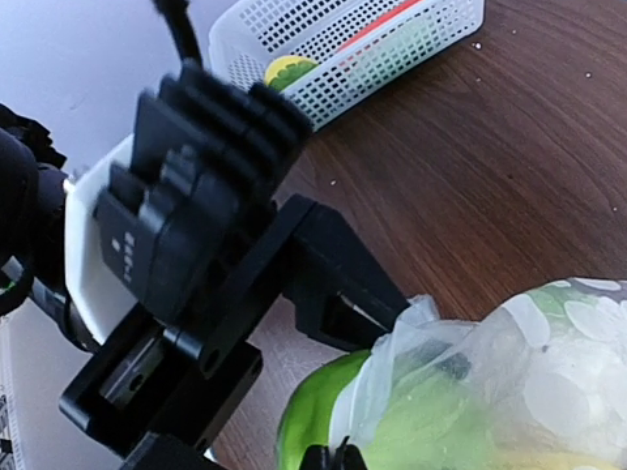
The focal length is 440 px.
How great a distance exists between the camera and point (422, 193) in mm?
429

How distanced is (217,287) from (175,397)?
4.2cm

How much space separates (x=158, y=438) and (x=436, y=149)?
1.317ft

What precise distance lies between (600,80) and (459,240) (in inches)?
8.97

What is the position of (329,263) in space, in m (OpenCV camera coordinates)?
(0.005, 0.009, 0.147)

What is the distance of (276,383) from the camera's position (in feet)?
1.42

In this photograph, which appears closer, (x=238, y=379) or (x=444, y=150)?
(x=238, y=379)

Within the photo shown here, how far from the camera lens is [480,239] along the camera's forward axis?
1.247 feet

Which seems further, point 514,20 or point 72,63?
point 72,63

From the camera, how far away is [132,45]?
2.212ft

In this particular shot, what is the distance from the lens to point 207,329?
0.422ft

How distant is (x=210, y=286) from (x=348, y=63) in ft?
1.20

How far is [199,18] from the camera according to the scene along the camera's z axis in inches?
27.43

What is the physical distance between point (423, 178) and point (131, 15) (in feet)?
1.82

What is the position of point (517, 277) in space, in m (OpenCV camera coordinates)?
(0.173, 0.037, 0.349)

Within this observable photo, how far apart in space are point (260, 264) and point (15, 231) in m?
0.09

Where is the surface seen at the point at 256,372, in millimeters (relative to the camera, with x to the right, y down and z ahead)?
(-23, 56, 174)

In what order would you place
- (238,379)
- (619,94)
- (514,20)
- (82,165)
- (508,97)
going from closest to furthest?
1. (238,379)
2. (619,94)
3. (508,97)
4. (514,20)
5. (82,165)

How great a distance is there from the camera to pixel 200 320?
0.13 meters

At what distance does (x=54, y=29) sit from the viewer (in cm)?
58.4

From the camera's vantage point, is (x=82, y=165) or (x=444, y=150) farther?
(x=82, y=165)

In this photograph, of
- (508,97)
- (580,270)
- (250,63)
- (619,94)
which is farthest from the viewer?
(250,63)

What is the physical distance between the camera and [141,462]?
0.324 ft
